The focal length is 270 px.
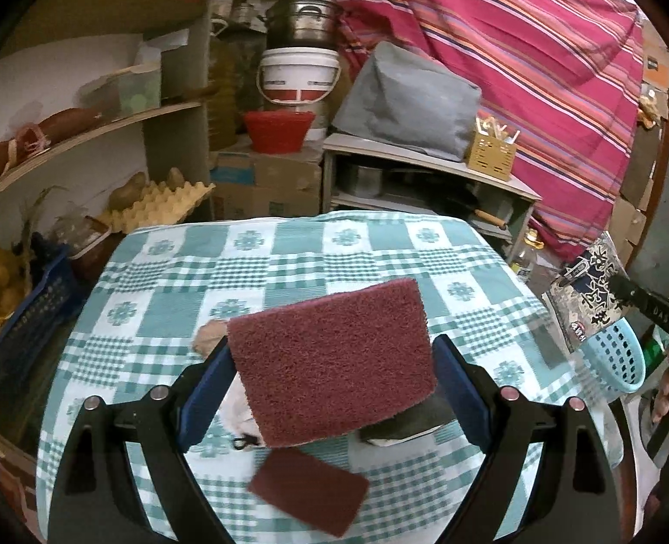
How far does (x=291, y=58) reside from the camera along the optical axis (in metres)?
0.694

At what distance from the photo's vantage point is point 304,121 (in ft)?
2.345

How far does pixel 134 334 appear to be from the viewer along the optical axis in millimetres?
250

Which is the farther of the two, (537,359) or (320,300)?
(537,359)

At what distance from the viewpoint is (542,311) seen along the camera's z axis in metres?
0.332

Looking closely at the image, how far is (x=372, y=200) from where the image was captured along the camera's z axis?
0.936 m

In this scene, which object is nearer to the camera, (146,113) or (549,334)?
(549,334)

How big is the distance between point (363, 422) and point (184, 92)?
0.833 m

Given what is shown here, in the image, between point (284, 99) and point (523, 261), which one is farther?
point (523, 261)

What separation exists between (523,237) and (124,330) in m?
1.424

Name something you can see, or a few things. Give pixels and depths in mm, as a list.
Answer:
- table (169, 268): 343 mm

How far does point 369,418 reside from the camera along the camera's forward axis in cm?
10.1

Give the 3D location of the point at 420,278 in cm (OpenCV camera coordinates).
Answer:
(12.7, 0.9, 38.3)

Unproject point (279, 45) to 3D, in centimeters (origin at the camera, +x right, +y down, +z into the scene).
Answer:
(-19.4, -79.6, 67.4)

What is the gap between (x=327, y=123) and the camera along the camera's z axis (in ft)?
3.057

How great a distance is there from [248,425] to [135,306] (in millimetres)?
240

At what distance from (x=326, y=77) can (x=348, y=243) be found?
2.449 ft

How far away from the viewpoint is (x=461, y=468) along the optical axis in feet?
0.562
